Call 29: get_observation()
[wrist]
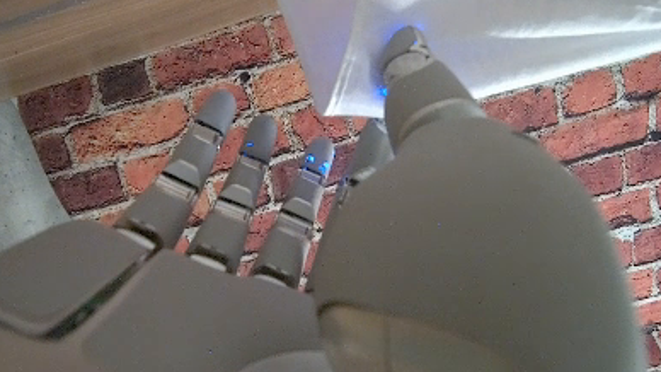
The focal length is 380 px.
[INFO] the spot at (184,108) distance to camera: 24 in
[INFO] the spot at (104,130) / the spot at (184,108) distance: 5 in
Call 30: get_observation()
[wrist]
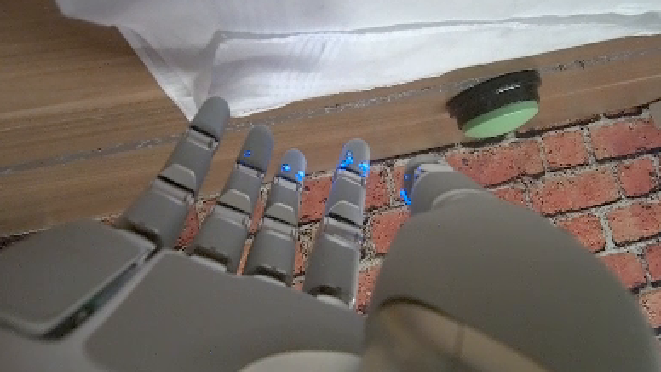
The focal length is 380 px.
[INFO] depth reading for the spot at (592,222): 27 in
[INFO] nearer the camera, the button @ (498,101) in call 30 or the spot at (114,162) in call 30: the spot at (114,162) in call 30
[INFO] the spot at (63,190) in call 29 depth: 24 in
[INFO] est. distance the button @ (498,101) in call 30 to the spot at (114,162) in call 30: 14 in
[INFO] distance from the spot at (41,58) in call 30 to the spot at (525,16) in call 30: 11 in
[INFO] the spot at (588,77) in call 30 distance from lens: 18 in
